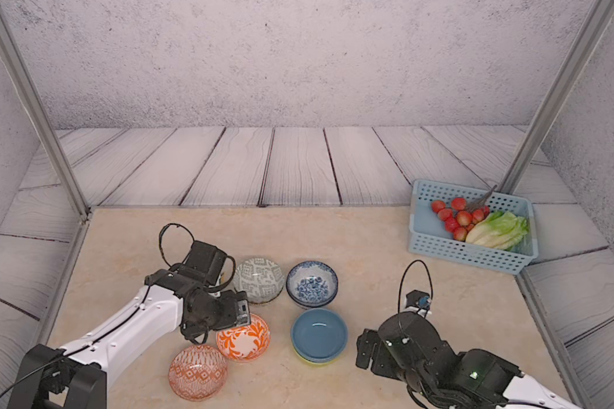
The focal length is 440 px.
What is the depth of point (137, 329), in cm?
54.2
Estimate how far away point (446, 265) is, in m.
1.103
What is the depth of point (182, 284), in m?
0.646
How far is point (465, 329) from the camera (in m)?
0.998
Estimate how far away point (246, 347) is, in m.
0.945
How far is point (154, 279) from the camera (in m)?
0.648
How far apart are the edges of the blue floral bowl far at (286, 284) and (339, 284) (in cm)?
12.2
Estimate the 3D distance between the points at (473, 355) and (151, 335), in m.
0.420
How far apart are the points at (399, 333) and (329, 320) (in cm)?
34.1
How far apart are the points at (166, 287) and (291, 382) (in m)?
0.412
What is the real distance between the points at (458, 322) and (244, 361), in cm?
49.9
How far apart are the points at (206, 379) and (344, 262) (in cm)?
45.0
